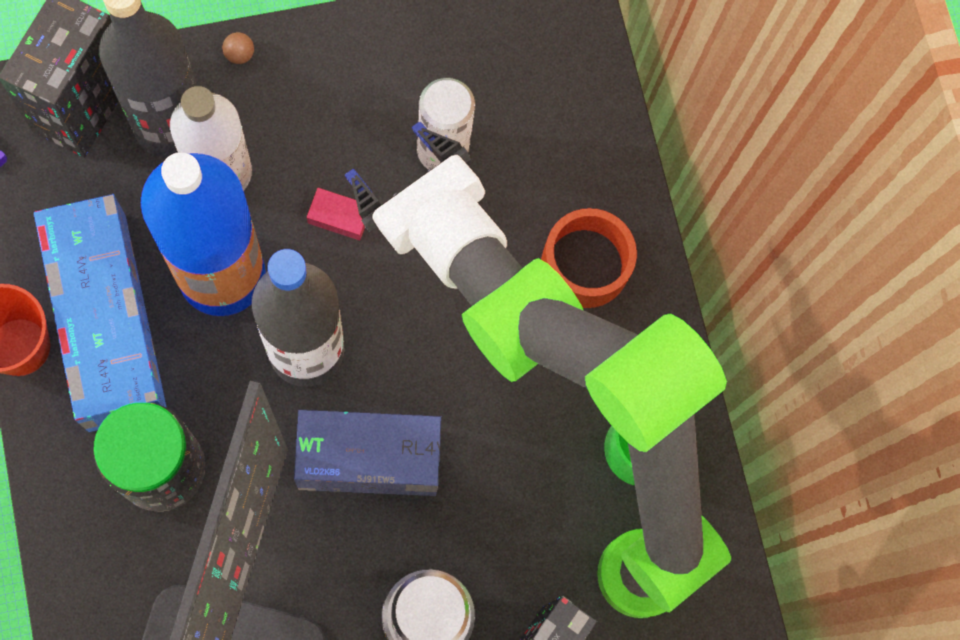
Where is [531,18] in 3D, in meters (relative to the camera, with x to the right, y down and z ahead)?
(0.055, -0.323, 1.612)

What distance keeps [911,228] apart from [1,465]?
145.8cm

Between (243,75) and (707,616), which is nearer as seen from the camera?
(707,616)

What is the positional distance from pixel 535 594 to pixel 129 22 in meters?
0.655

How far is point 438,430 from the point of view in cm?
142.1

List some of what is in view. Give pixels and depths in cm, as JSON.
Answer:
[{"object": "ball", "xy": [238, 48], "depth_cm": 155.1}, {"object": "can", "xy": [445, 115], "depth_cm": 143.6}]

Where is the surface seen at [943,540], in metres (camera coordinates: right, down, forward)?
(0.347, 0.165, 1.125)

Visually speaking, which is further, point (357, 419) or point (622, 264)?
point (622, 264)

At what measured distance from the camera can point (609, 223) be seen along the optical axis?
4.977 feet

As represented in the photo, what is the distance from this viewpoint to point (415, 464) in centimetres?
141.2

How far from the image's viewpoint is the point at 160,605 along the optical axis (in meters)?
1.432

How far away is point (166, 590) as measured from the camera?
1.435 metres

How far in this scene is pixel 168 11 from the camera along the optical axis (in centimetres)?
229.4

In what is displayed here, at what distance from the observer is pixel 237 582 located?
1284 mm

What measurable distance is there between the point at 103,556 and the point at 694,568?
1.889 feet

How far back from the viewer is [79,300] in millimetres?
1439

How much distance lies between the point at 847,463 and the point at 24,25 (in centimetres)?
151.1

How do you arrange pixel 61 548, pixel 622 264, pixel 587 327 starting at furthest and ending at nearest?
1. pixel 622 264
2. pixel 61 548
3. pixel 587 327
